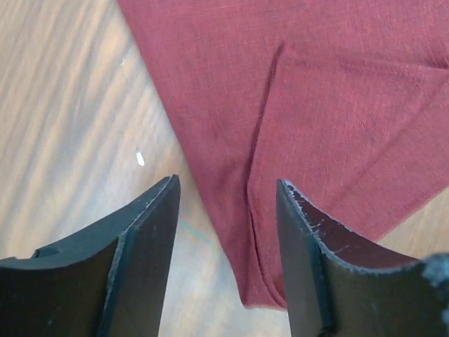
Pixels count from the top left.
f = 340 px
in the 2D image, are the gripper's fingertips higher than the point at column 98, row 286 Yes.
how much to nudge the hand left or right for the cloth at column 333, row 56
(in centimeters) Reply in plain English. I'd say 7.4 centimeters to the right.
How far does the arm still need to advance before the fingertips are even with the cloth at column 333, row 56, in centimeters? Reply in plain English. Still 12.6 centimeters.
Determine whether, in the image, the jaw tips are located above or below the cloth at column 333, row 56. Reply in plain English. The jaw tips appear below the cloth at column 333, row 56 in the image.
